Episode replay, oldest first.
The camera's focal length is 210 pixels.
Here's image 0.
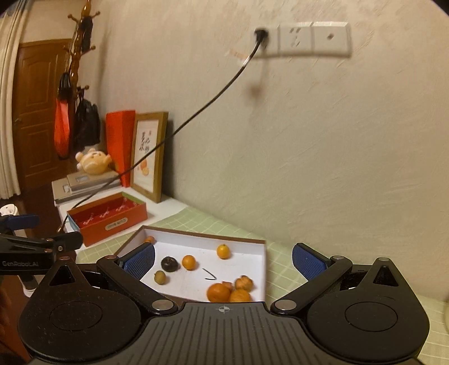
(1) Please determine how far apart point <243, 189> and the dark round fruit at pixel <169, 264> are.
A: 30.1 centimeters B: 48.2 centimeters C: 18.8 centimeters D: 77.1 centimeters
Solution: A
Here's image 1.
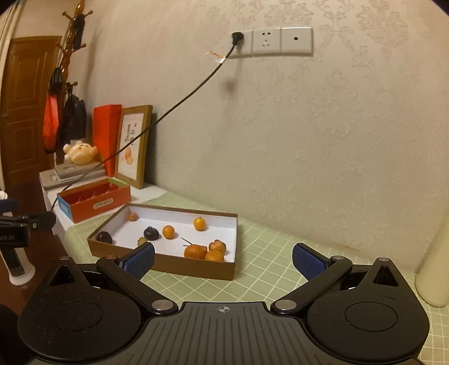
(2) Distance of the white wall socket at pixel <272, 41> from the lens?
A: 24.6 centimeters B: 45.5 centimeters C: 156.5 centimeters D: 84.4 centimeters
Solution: B
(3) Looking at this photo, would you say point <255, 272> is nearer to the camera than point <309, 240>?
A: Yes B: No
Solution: A
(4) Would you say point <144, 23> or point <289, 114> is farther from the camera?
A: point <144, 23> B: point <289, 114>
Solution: A
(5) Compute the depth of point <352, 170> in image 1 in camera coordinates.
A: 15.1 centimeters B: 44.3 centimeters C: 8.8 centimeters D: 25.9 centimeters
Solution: B
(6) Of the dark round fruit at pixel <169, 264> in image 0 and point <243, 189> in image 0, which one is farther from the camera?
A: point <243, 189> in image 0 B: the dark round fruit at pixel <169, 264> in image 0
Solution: A
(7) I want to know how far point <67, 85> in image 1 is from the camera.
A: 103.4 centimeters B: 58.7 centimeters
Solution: A
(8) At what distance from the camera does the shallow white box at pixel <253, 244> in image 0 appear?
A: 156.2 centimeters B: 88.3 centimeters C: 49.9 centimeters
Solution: C
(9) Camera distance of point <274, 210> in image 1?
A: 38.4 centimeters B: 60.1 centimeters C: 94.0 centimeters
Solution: B
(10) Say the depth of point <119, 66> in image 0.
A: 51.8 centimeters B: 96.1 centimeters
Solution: B
